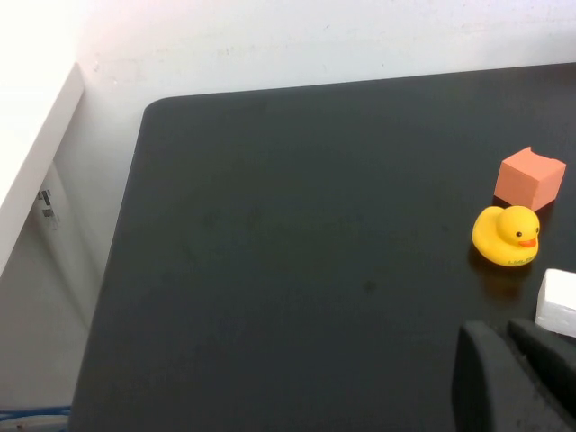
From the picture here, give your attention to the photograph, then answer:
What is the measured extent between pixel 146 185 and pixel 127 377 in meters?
0.23

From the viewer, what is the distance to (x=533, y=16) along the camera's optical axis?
27.13 inches

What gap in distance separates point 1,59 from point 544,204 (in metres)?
0.63

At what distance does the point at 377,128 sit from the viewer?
0.62 metres

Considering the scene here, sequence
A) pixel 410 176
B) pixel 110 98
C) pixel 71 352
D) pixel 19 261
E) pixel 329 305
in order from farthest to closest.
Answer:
pixel 71 352
pixel 19 261
pixel 110 98
pixel 410 176
pixel 329 305

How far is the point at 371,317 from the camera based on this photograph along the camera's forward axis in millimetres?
402

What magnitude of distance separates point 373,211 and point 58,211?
49.1 centimetres

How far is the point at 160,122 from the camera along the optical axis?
654 millimetres

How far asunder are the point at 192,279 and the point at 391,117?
0.33m

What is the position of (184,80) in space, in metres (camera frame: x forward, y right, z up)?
(0.706, -0.136, 0.181)

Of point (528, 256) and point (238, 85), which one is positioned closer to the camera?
point (528, 256)

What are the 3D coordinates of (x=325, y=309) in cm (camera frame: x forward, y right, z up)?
(41.0, 2.6, -6.6)

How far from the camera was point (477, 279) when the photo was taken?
0.43 meters

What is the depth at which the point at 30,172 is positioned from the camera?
50.8 centimetres

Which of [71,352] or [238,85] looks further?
[71,352]

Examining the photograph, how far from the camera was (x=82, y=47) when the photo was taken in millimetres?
668

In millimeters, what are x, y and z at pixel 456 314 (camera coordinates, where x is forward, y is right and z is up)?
(401, 121, -68)

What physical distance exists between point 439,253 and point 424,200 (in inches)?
2.94

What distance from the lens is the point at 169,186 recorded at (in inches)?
21.52

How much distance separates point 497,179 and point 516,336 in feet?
1.50

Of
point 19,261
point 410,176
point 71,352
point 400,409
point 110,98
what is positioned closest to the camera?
point 400,409

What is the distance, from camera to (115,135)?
2.458 ft

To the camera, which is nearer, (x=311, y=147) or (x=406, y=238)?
(x=406, y=238)
